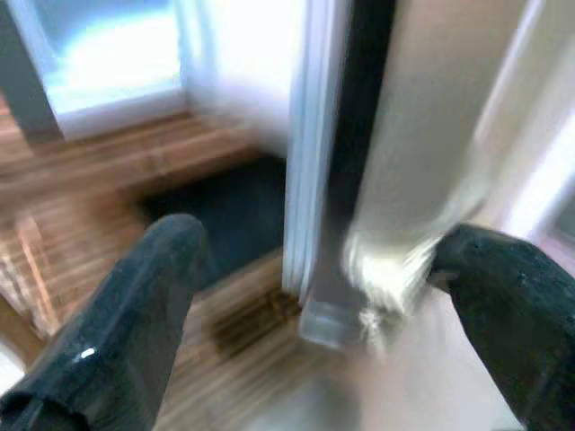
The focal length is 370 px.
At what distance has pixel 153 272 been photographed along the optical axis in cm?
6.8

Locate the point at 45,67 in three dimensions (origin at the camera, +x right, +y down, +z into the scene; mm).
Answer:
(-143, -85, 215)

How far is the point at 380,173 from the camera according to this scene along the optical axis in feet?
0.300

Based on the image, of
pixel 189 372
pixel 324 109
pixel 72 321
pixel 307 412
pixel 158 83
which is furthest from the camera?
pixel 307 412

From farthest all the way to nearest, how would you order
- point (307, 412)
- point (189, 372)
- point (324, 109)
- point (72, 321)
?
point (307, 412) → point (189, 372) → point (324, 109) → point (72, 321)

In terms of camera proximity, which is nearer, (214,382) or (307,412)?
(214,382)

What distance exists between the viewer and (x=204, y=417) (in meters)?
0.604

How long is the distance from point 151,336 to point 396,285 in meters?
0.062

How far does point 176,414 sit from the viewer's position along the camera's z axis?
546 millimetres

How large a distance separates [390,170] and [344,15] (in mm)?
37

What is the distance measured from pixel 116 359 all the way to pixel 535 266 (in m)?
0.076

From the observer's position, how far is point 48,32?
20.6 centimetres

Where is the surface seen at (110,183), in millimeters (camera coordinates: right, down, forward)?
(-113, -17, 230)

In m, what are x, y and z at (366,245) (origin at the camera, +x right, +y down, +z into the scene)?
(0.022, 0.010, 0.101)

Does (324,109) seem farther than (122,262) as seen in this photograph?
Yes

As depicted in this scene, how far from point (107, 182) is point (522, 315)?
228 mm

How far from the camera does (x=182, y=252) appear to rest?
83 mm

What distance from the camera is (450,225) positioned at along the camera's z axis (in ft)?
0.292

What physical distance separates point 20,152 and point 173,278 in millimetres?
203

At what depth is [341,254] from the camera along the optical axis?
107mm

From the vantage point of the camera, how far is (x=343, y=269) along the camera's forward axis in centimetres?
10.9

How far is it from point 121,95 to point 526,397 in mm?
237

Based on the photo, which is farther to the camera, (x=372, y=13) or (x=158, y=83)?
(x=158, y=83)
